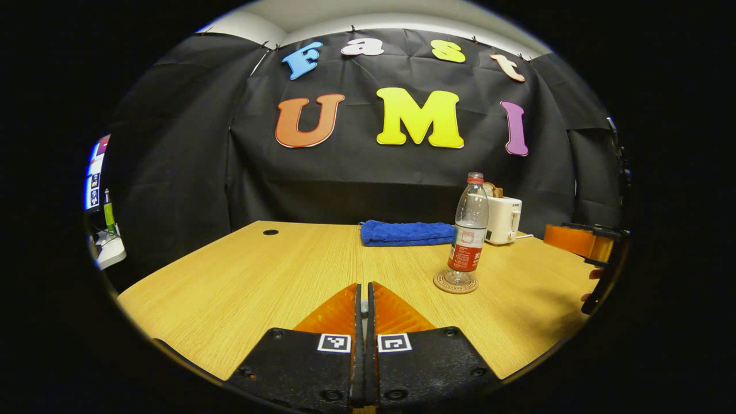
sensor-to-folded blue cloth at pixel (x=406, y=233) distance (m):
0.52
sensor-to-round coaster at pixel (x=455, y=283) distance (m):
0.27
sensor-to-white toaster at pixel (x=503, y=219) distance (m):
0.42
